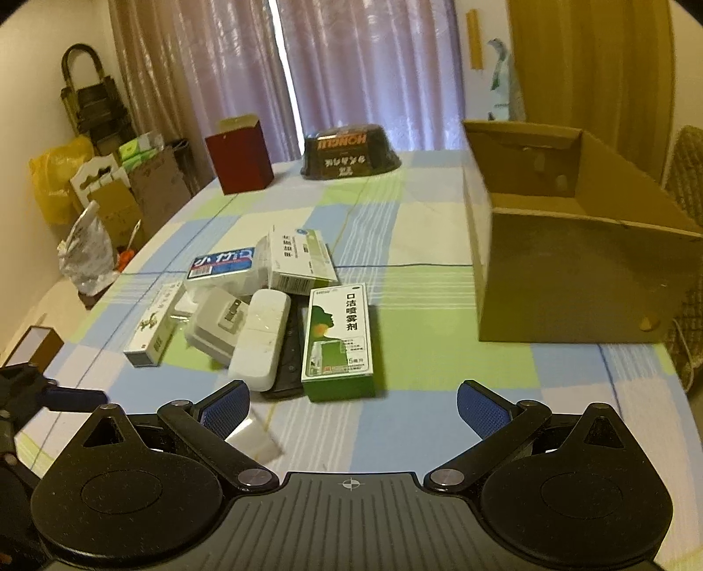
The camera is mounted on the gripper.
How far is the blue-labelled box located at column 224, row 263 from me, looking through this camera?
Depth: 13 inches.
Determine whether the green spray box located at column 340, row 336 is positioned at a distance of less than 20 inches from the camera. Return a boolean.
True
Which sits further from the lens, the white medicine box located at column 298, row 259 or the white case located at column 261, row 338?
It would be the white medicine box.
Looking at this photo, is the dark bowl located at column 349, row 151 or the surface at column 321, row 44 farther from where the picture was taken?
The surface at column 321, row 44 is the farther one.
